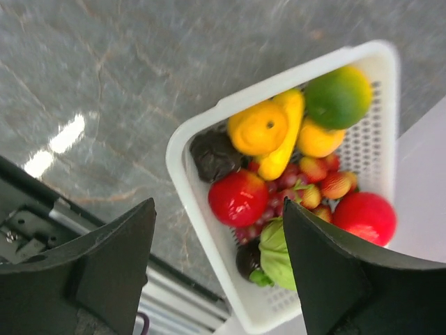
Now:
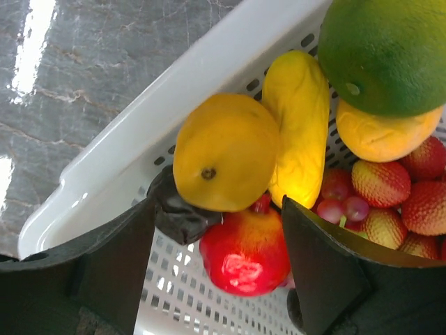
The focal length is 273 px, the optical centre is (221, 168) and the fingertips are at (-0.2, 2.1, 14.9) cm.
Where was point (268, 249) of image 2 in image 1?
[259, 193]
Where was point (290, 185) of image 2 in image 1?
[275, 158]
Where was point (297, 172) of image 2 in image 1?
[281, 152]
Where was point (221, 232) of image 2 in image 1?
[235, 178]
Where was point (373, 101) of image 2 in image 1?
[327, 117]
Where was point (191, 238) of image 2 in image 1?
[218, 177]
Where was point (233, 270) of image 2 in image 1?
[238, 202]
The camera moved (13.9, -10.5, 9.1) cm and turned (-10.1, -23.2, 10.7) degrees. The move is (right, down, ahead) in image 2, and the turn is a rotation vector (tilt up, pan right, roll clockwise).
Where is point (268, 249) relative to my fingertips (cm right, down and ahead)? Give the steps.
In image 1: (259, 193)
Lens distortion: small
Corrected for the turn = (259, 193) rotated by (10.1, 23.2, -10.7) degrees = (386, 124)
Parallax in y = 124 - 249 = -125 px
Pixels from centre = 124 - 168 = -44 px
Depth = (focal length * move down - pixels from centre * move ahead) / parallax = (273 * (-10.5) - (-44) * 9.1) / (-125) = (-2866.5 - (-400.4)) / (-125) = -2466.1 / (-125) = 19.7 cm
Right of the camera = (x - centre x) * depth / focal length = (268 - 221) * 19.7 / 273 = 3.4 cm
Down from the camera = (y - centre y) * depth / focal length = (249 - 168) * 19.7 / 273 = 5.8 cm
From the fingertips = (right, down, depth) - fingertips = (3.4, 5.8, 19.7) - (-0.2, 2.1, 14.9) = (3.6, 3.7, 4.8) cm
Would the fingertips close on that exact spot? no
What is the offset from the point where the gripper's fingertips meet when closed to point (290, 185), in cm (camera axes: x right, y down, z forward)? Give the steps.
In image 1: (275, 158)
Lens distortion: small
Corrected for the turn = (275, 158) rotated by (10.1, 23.2, -10.7) degrees = (402, 78)
Parallax in x = 402 - 290 = 112 px
Pixels from centre = 402 - 221 = 181 px
Depth = (focal length * move right - pixels from centre * move ahead) / parallax = (273 * 13.9 - 181 * 9.1) / 112 = (3794.7 - 1647.1) / 112 = 2147.6 / 112 = 19.2 cm
Right of the camera = (x - centre x) * depth / focal length = (290 - 221) * 19.2 / 273 = 4.9 cm
Down from the camera = (y - centre y) * depth / focal length = (185 - 168) * 19.2 / 273 = 1.2 cm
From the fingertips = (right, down, depth) - fingertips = (4.9, 1.2, 19.2) - (-0.2, 2.1, 14.9) = (5.1, -0.9, 4.3) cm
Would the fingertips close on that exact spot? no
